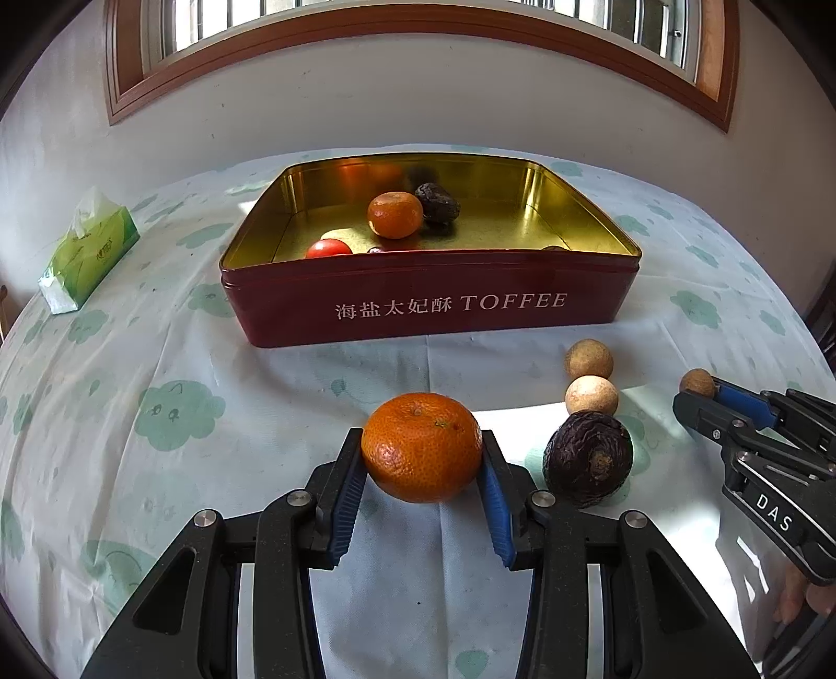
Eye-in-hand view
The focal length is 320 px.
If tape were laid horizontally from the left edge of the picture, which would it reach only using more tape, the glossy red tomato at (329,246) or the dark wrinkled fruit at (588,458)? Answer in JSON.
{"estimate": "the dark wrinkled fruit"}
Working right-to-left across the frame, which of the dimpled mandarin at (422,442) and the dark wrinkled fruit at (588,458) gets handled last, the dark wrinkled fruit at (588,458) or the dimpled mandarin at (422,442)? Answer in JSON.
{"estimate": "the dimpled mandarin"}
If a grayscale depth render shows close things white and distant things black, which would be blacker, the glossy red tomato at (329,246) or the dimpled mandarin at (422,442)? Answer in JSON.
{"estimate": "the glossy red tomato"}
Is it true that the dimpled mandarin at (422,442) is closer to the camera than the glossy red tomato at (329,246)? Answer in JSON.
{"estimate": "yes"}
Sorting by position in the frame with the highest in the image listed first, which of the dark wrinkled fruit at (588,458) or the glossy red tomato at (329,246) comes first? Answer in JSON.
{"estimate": "the glossy red tomato"}
